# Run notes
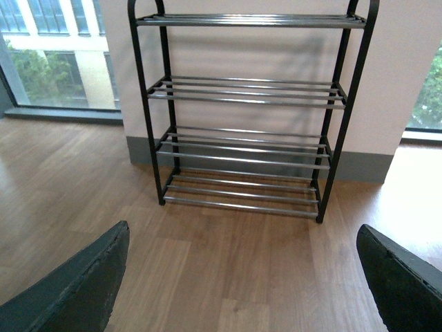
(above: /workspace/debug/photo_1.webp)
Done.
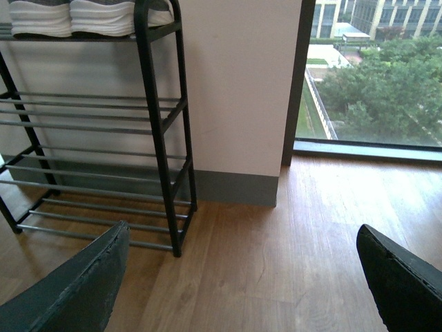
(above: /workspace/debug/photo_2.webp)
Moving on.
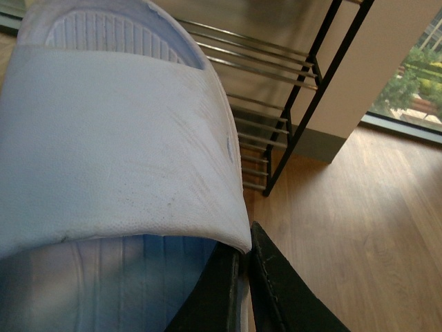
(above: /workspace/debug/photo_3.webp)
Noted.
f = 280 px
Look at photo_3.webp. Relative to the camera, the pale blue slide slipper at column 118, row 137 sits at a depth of 2.9 inches.
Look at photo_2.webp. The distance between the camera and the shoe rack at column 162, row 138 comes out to 21.6 inches.
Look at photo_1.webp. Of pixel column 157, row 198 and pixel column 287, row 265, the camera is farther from pixel column 157, row 198.
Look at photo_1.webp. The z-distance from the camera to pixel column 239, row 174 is 40.1 inches.
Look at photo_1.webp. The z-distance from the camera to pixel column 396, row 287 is 3.1 inches.
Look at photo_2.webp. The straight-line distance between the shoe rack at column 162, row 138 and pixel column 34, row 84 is 18.3 inches.
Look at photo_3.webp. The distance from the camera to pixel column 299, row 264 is 25.0 inches.
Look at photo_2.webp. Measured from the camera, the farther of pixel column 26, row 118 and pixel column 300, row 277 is pixel column 26, row 118.
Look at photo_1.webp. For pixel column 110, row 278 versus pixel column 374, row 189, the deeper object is pixel column 374, row 189.
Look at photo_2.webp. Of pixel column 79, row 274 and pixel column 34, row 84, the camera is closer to pixel column 79, row 274.
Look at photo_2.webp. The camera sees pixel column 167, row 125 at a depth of 22.0 inches.
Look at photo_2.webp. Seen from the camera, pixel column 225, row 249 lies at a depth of 29.3 inches.
